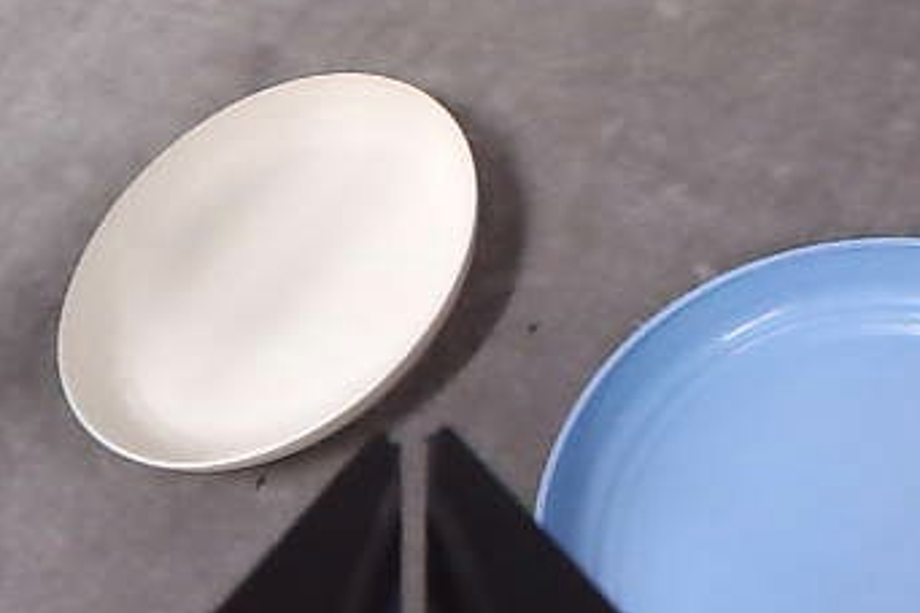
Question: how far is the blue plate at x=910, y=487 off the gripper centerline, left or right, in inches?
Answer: Right 5.8 inches

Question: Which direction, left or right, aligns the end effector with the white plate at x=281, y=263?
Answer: Left

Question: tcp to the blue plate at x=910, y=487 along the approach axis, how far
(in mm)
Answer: 200 millimetres

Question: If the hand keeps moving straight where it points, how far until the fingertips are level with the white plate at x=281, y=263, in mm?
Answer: 382 millimetres

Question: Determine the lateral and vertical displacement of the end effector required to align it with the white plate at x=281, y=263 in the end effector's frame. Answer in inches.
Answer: Left 2.2 inches, down 6.2 inches

